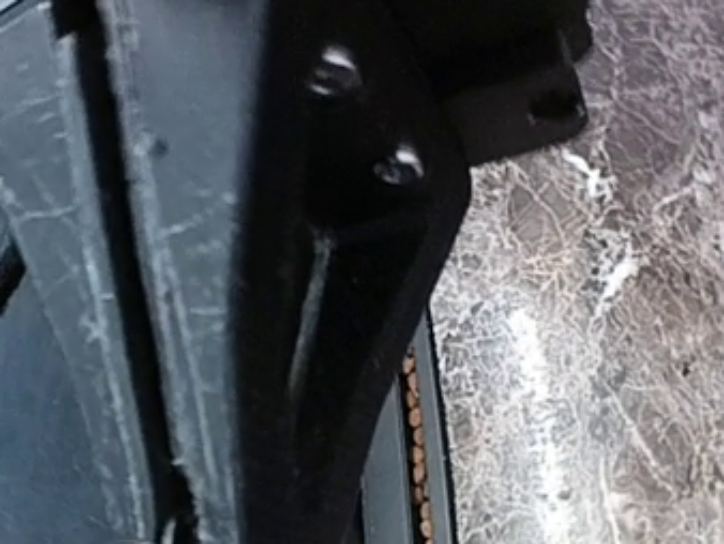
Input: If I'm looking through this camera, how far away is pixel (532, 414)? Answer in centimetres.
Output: Maybe 26.7cm.
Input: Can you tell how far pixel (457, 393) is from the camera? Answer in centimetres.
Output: Maybe 28.9cm.
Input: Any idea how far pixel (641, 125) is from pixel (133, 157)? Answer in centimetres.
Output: Close to 26.2cm.
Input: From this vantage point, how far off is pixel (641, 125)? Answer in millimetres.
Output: Roughly 288mm.
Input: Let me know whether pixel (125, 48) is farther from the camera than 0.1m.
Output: no
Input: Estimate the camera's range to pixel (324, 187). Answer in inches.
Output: It's 3.9in away.
